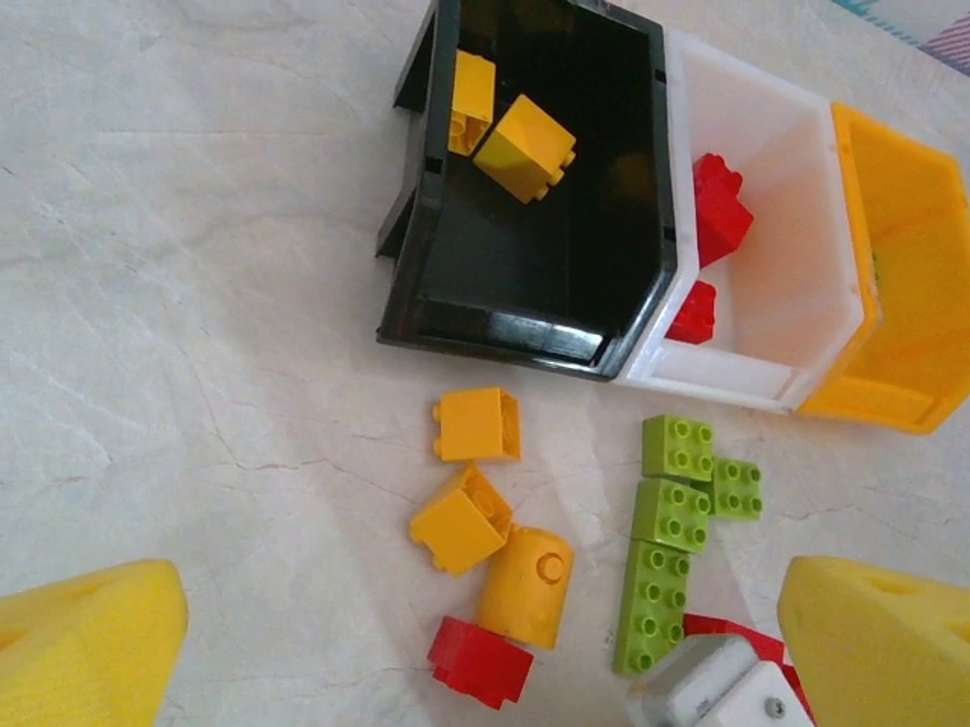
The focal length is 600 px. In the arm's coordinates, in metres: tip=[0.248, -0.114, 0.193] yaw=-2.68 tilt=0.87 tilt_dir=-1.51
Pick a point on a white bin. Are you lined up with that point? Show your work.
White bin: pixel (790, 302)
Going straight down, the gripper lands at: (302, 575)
Offset right in the picture ≈ 0.251 m
Offset up in the picture ≈ 0.146 m
Picture right, in the arm's axes = (cos(yaw), sin(yaw)) = (cos(-2.68), sin(-2.68)) = (-0.895, -0.445)
Picture up, in the arm's axes = (-sin(yaw), cos(yaw)) = (0.445, -0.895)
Move = offset right × picture right + offset up × picture up = 0.251 × (-0.895, -0.445) + 0.146 × (0.445, -0.895) = (-0.160, -0.242) m
Goal = tip + move = (0.248, -0.114) + (-0.160, -0.242) = (0.088, -0.356) m
Distance to move = √((-0.160)² + (-0.242)²) = 0.290 m
Lined up (within 0.02 m)? 0.290 ≥ 0.02, so no
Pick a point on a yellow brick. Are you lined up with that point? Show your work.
Yellow brick: pixel (526, 155)
Going straight down, the gripper lands at: (302, 575)
Offset right in the picture ≈ 0.090 m
Offset up in the picture ≈ 0.205 m
Picture right, in the arm's axes = (cos(yaw), sin(yaw)) = (cos(-2.68), sin(-2.68)) = (-0.895, -0.445)
Picture up, in the arm's axes = (-sin(yaw), cos(yaw)) = (0.445, -0.895)
Move = offset right × picture right + offset up × picture up = 0.090 × (-0.895, -0.445) + 0.205 × (0.445, -0.895) = (0.011, -0.224) m
Goal = tip + move = (0.248, -0.114) + (0.011, -0.224) = (0.259, -0.338) m
Distance to move = √(0.011² + (-0.224)²) = 0.224 m
Lined up (within 0.02 m)? 0.224 ≥ 0.02, so no
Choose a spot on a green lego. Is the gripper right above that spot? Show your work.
Green lego: pixel (655, 583)
Going straight down, the gripper lands at: (302, 575)
Offset right in the picture ≈ 0.168 m
Offset up in the picture ≈ -0.005 m
Picture right, in the arm's axes = (cos(yaw), sin(yaw)) = (cos(-2.68), sin(-2.68)) = (-0.895, -0.445)
Picture up, in the arm's axes = (-sin(yaw), cos(yaw)) = (0.445, -0.895)
Move = offset right × picture right + offset up × picture up = 0.168 × (-0.895, -0.445) + (-0.005) × (0.445, -0.895) = (-0.153, -0.070) m
Goal = tip + move = (0.248, -0.114) + (-0.153, -0.070) = (0.095, -0.184) m
Distance to move = √((-0.153)² + (-0.070)²) = 0.168 m
Lined up (within 0.02 m)? 0.168 ≥ 0.02, so no
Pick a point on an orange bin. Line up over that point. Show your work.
Orange bin: pixel (901, 374)
Going straight down, the gripper lands at: (302, 575)
Offset right in the picture ≈ 0.372 m
Offset up in the picture ≈ 0.122 m
Picture right, in the arm's axes = (cos(yaw), sin(yaw)) = (cos(-2.68), sin(-2.68)) = (-0.895, -0.445)
Picture up, in the arm's axes = (-sin(yaw), cos(yaw)) = (0.445, -0.895)
Move = offset right × picture right + offset up × picture up = 0.372 × (-0.895, -0.445) + 0.122 × (0.445, -0.895) = (-0.279, -0.275) m
Goal = tip + move = (0.248, -0.114) + (-0.279, -0.275) = (-0.031, -0.389) m
Distance to move = √((-0.279)² + (-0.275)²) = 0.392 m
Lined up to begin with (within 0.02 m)? 0.392 ≥ 0.02, so no
